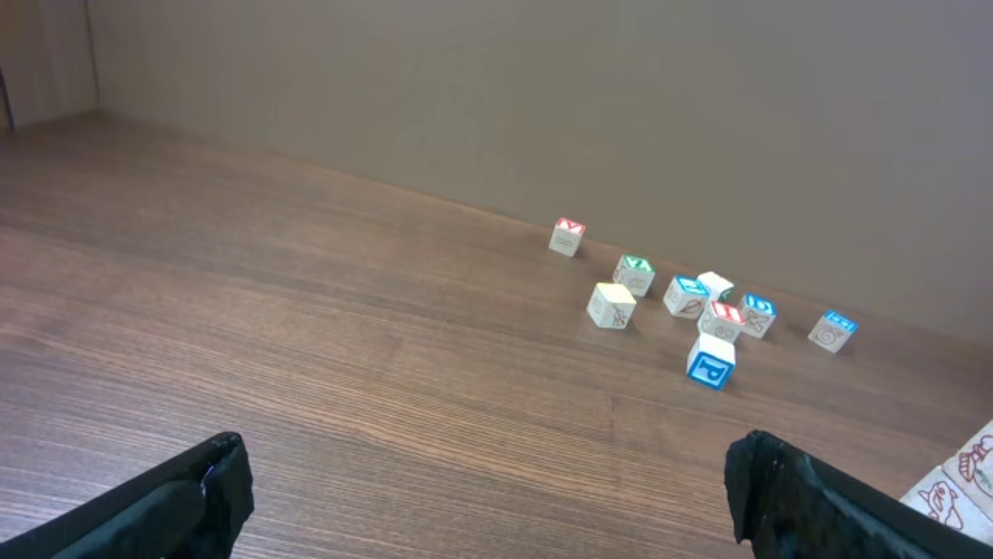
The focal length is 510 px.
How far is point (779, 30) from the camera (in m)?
0.506
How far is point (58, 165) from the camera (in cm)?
48.4
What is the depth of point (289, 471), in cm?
26.7
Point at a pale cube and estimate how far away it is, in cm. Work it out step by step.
Position in the image: (612, 302)
Opposite edges: (603, 326), (619, 284)
Size in the image = sqrt((619 - 603)^2 + (326 - 284)^2) = 45 px
Real size ≈ 4.2 cm
Depth = focal length * real size / size in the image = 510 * 4.2 / 45 = 47.6 cm
